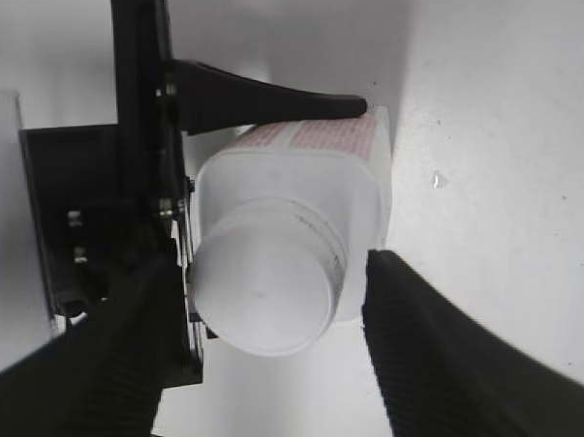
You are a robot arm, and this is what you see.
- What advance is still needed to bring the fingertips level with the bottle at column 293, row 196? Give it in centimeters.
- 0.6 centimeters
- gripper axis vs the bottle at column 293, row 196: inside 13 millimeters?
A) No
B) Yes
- A
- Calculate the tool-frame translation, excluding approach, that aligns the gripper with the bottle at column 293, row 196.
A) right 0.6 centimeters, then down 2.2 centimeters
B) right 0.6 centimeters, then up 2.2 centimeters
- B
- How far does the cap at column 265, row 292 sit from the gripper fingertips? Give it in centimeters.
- 1.2 centimeters
